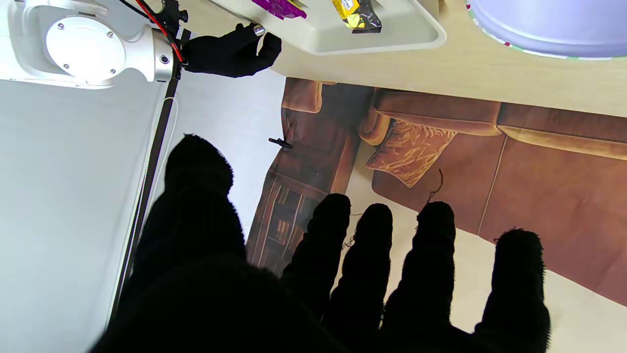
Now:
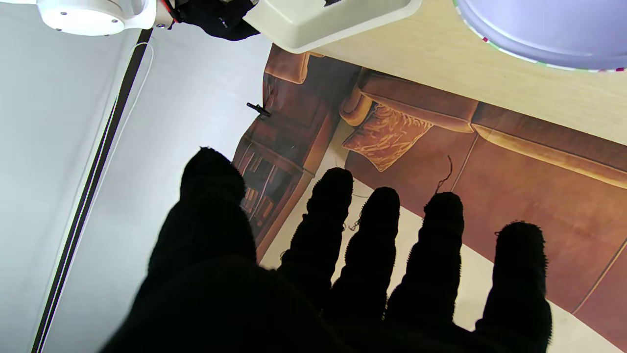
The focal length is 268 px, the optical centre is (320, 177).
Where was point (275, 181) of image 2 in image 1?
[304, 210]
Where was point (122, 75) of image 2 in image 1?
[154, 130]
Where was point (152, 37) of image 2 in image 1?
[176, 93]
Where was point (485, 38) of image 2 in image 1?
[506, 43]
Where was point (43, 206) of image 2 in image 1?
[92, 261]
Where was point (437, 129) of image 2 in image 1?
[462, 136]
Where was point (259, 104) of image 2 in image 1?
[280, 137]
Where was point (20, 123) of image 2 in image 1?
[69, 186]
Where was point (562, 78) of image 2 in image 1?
[590, 67]
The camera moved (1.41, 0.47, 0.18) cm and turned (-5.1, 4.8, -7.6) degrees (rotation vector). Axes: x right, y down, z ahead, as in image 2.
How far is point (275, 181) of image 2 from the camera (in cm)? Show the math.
Same point in image 1: (304, 210)
Lens distortion: small
Corrected for the turn = (304, 210) rotated by (5.1, -4.8, 7.6) degrees = (279, 182)
Disparity in x = 279 - 275 = 4 px, too small to triangulate
Depth by eye: about 94.7 cm
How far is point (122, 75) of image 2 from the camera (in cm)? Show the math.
Same point in image 1: (154, 130)
Lens distortion: small
Corrected for the turn = (154, 130) rotated by (5.1, -4.8, 7.6) degrees = (127, 76)
Disparity in x = 127 - 122 = 5 px, too small to triangulate
Depth by eye: about 80.1 cm
